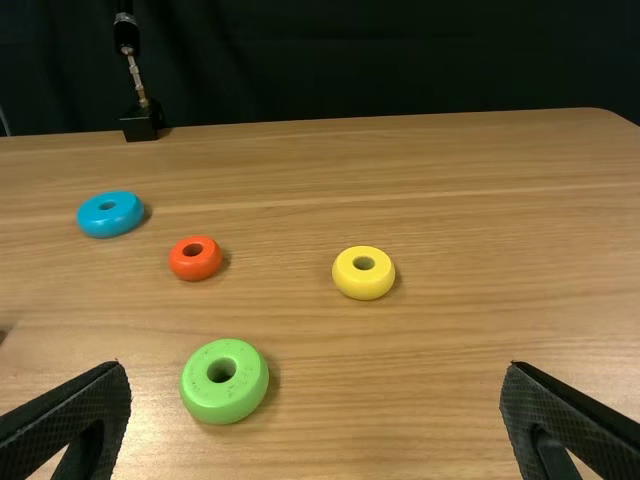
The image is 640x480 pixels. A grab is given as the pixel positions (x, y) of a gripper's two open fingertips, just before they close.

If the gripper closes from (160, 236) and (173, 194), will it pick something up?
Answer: No

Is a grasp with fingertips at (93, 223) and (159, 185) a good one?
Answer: No

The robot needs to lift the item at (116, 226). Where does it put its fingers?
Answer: [[70, 234], [154, 206]]

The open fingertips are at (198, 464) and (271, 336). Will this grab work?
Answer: Yes

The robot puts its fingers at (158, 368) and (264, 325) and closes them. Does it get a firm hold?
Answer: No

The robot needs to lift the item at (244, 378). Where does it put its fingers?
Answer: [[167, 413], [283, 364]]

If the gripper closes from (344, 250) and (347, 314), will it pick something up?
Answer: Yes

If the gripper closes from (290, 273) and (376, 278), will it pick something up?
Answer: No

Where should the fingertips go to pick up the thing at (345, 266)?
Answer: [[319, 276], [406, 281]]

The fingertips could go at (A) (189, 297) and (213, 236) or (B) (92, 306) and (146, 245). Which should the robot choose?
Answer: A

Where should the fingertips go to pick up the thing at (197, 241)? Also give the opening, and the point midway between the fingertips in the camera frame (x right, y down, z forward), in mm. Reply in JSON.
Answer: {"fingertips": [[159, 275], [234, 253]], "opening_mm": 65, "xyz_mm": [-99, 20, 334]}

